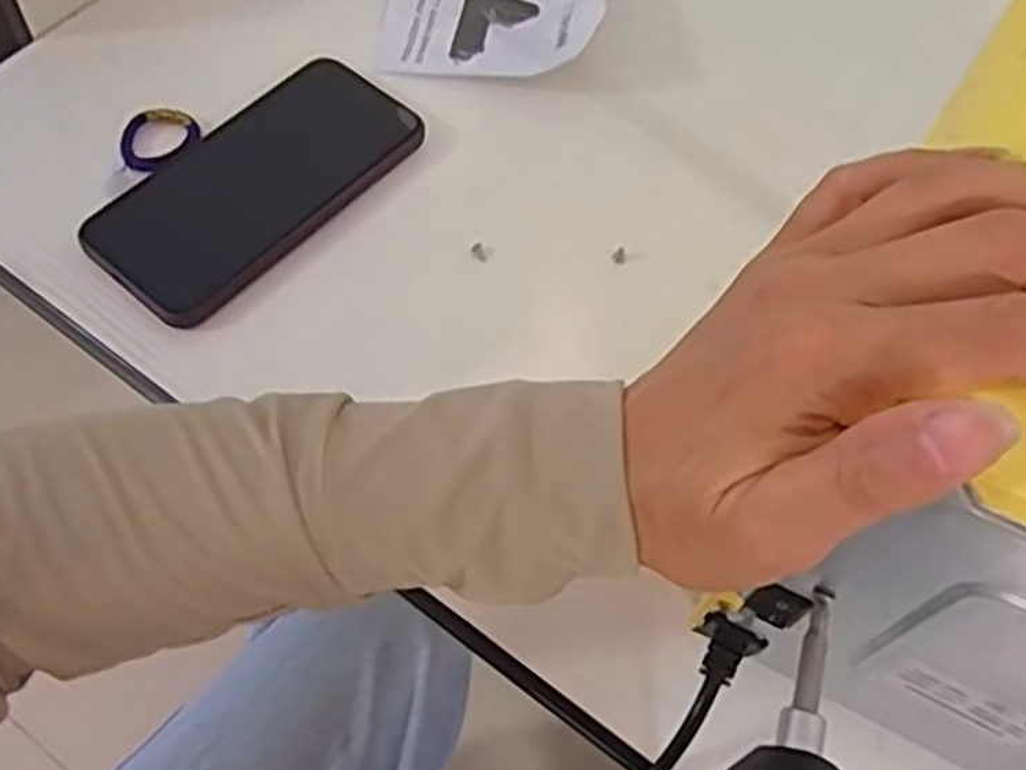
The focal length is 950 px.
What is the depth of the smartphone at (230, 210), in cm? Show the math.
Edges: (122, 287), (375, 85)
Physical size parallel to the image plane ≈ 15.6 cm
Size in the image = √((375 − 122)² + (287 − 85)²) = 324 px
Distance from the camera = focal length × physical size ÷ size in the image = 950 × 15.6 ÷ 324 = 45.7 cm
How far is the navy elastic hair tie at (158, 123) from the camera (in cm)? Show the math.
Edges: (123, 166), (194, 118)
Physical size parallel to the image plane ≈ 4.3 cm
Size in the image = √((194 − 123)² + (166 − 118)²) = 86 px
Distance from the camera = focal length × physical size ÷ size in the image = 950 × 4.3 ÷ 86 = 47.5 cm
